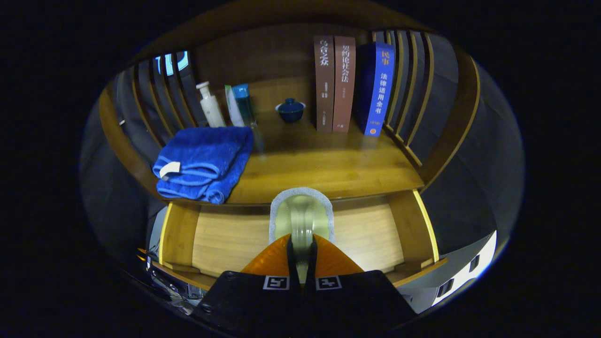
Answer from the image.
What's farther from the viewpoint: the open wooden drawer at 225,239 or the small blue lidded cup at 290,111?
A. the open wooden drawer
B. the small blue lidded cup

B

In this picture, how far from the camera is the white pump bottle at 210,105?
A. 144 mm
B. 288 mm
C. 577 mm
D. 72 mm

B

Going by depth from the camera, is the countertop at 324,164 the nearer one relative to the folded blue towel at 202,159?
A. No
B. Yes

A

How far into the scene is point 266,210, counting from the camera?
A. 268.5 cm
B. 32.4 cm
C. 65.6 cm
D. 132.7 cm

B

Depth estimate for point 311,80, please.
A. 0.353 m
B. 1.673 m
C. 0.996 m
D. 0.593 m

A

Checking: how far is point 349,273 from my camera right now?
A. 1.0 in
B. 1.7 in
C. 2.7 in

C

